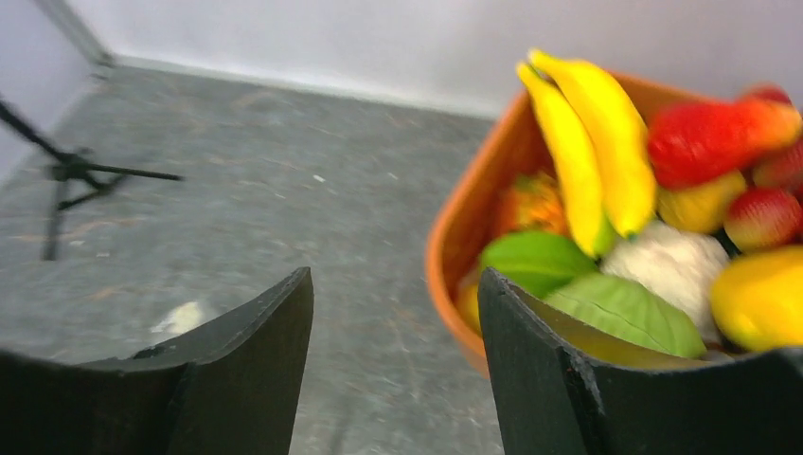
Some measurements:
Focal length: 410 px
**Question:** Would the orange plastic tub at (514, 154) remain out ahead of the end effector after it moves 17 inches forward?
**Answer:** no

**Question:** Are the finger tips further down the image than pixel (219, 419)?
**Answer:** no

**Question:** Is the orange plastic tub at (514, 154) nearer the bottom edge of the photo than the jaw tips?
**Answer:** no

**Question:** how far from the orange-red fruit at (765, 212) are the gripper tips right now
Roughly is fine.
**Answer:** 10 inches

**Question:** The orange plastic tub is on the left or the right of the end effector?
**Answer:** right

